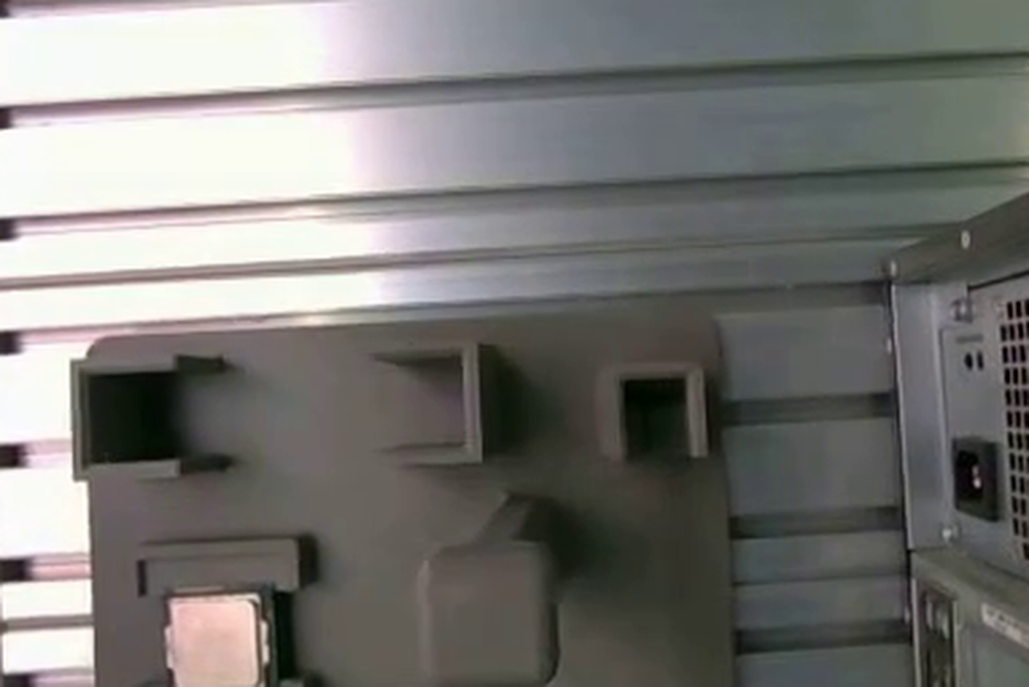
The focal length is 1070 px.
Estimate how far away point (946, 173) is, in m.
0.380
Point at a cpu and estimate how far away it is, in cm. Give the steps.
Position in the image: (222, 642)
Edge pixels: (165, 646), (270, 646)
Size in pixels = 270 − 165 = 105 px
True size ≈ 3.5 cm
Depth = focal length × true size / size in pixels = 1070 × 3.5 / 105 = 35.7 cm
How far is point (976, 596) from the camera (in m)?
0.300
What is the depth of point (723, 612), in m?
0.369
